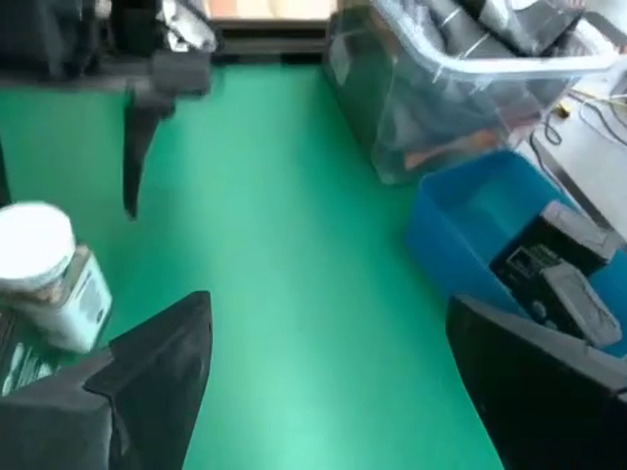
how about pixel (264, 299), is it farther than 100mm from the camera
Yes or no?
Yes.

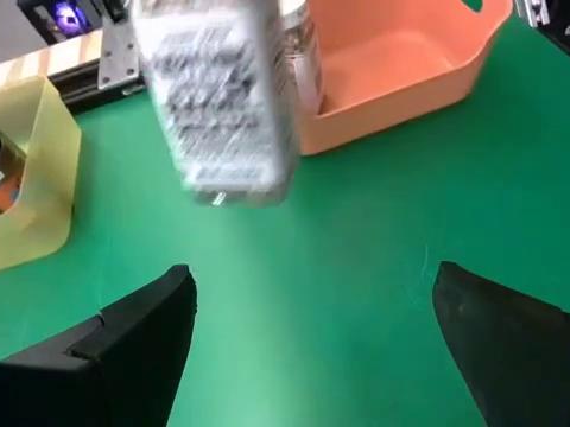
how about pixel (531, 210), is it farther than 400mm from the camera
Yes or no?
No.

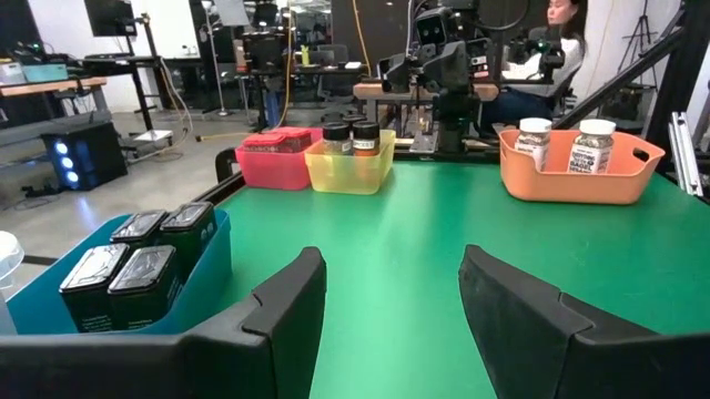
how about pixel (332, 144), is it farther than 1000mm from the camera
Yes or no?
No.

